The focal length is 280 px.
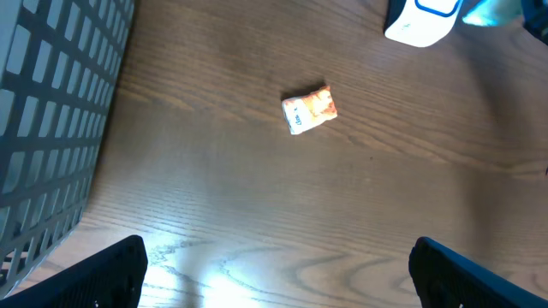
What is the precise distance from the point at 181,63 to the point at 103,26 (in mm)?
145

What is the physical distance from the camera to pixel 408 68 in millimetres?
472

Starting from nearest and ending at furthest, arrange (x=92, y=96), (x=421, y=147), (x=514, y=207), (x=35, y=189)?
(x=35, y=189), (x=92, y=96), (x=421, y=147), (x=514, y=207)

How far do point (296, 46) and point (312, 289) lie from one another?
0.384m

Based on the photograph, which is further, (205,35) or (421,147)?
(421,147)

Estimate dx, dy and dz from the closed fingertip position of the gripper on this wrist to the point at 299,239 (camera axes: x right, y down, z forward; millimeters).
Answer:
(37, 99, 341)

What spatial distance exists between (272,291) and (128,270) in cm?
38.5

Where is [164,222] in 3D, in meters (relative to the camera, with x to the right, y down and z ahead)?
(-0.158, 0.096, 0.393)

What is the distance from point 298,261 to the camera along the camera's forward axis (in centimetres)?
43.7

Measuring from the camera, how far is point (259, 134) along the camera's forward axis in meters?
0.420

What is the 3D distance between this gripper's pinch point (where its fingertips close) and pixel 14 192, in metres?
0.189

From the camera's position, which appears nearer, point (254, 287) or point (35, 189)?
point (35, 189)

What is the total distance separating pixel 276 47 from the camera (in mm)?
422

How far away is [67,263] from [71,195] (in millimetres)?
154

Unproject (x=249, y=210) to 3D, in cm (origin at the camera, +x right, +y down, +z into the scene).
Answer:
(-4.0, 8.5, 41.9)

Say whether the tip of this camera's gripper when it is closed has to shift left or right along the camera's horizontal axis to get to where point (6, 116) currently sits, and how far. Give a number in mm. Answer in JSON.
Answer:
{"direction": "left", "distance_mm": 150}

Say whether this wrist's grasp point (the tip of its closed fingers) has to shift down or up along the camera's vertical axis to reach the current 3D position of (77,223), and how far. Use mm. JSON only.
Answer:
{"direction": "down", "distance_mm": 50}

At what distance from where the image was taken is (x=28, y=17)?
0.153 m

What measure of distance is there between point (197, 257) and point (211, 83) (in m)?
0.255

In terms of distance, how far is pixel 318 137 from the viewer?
17.32 inches

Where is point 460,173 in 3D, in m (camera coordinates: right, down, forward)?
(0.334, 0.034, 0.500)

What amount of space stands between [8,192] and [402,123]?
493 millimetres

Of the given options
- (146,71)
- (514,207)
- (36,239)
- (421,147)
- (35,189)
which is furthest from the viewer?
(514,207)

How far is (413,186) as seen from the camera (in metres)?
0.479

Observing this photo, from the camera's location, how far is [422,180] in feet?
1.584

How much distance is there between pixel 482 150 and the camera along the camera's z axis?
1.671 ft

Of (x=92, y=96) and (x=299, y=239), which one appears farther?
(x=299, y=239)
